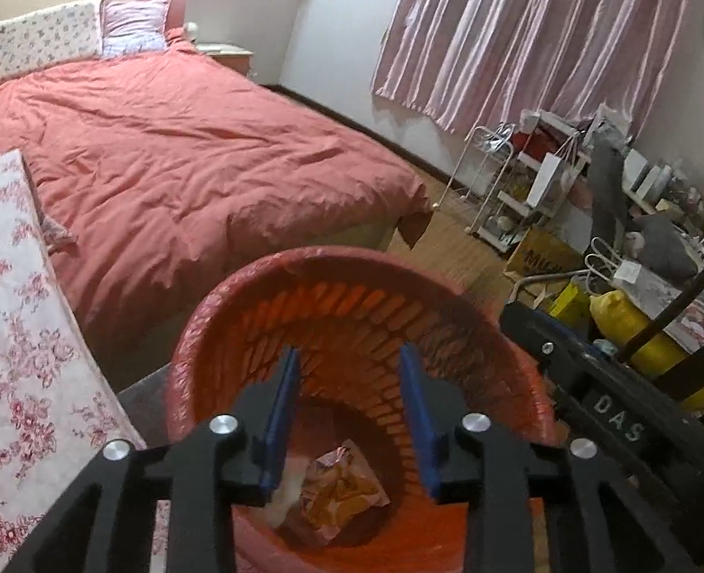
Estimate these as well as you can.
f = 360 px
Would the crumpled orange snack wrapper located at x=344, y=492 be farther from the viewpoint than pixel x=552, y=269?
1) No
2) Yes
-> 1
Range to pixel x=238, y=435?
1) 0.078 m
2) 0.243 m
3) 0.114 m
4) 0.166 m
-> 1
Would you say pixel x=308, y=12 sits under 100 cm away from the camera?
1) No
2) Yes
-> 1
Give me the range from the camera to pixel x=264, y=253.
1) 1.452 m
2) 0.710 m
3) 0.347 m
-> 2
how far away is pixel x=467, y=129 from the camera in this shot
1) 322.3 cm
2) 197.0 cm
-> 2
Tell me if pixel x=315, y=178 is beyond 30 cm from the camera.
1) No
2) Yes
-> 2
